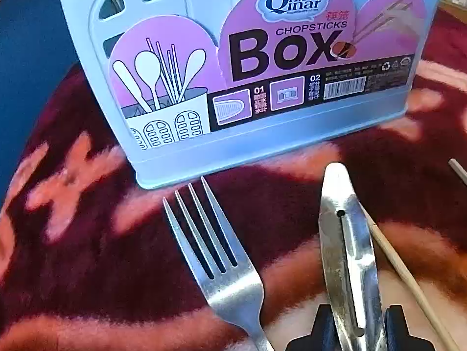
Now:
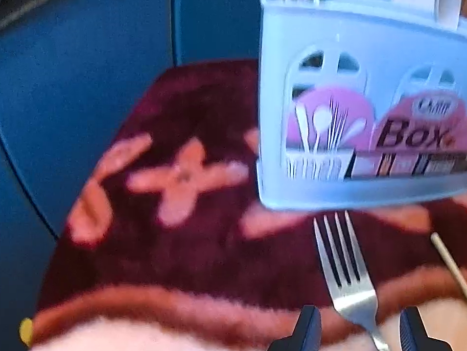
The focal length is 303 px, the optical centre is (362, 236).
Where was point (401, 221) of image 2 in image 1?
[299, 169]
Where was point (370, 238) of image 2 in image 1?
[256, 201]
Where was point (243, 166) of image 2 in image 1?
hidden
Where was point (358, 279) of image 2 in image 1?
[234, 265]
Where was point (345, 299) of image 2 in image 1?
[220, 296]
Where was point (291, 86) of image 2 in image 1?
[101, 42]
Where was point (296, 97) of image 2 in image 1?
[110, 53]
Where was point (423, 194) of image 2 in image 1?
[335, 127]
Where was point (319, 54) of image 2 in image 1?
out of view
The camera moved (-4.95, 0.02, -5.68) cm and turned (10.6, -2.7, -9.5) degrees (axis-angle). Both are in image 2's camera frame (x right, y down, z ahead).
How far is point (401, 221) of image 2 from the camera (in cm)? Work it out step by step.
In image 1: (299, 169)
Lens distortion: small
With the camera's turn undone = (299, 169) rotated by (-10.6, 2.7, 9.5) degrees = (322, 218)
Shift in x = 322 - 401 = -79 px
Pixels from centre = 322 - 362 = -40 px
Depth = (focal length · move right - pixels from centre · move ahead) / shift = (303 · (-4.95) - (-40) · (-5.68)) / (-79) = (-1499.85 - 227.2) / (-79) = -1727.05 / (-79) = 21.9 cm
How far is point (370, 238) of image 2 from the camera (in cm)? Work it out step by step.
In image 1: (256, 201)
Lens distortion: too large to triangulate
Depth by eye ≈ 20.1 cm
